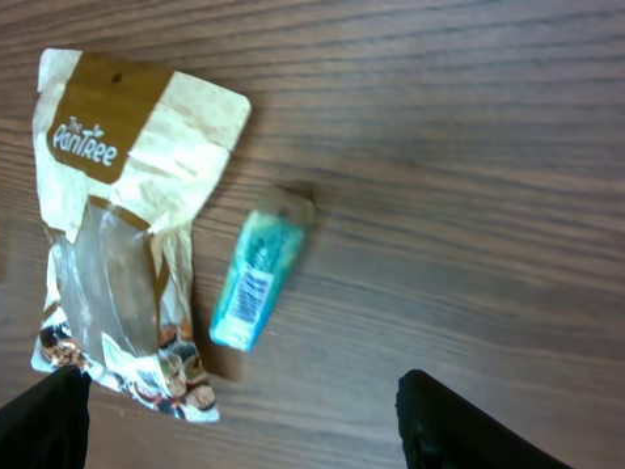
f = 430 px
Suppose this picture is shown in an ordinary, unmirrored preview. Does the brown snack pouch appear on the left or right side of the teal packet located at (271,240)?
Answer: left
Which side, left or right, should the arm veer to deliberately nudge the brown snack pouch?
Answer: left
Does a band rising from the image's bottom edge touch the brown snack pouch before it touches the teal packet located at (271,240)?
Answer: no
